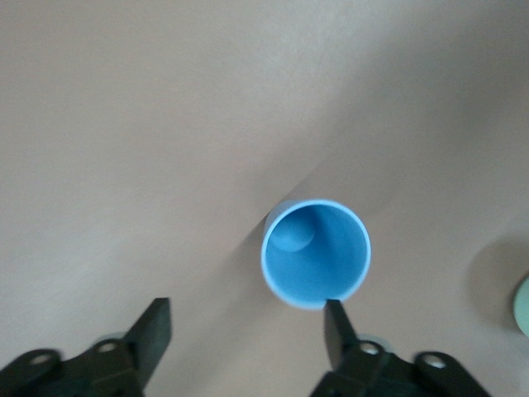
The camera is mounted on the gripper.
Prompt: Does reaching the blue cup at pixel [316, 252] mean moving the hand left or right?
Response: Looks like right.

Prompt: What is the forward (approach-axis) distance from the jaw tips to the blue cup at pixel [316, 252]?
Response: About 0.154 m along the axis.

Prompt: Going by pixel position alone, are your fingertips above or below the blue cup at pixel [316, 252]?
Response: The fingertips appear below the blue cup at pixel [316, 252] in the picture.

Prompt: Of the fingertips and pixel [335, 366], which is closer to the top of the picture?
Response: The fingertips are closer to the top edge than pixel [335, 366].

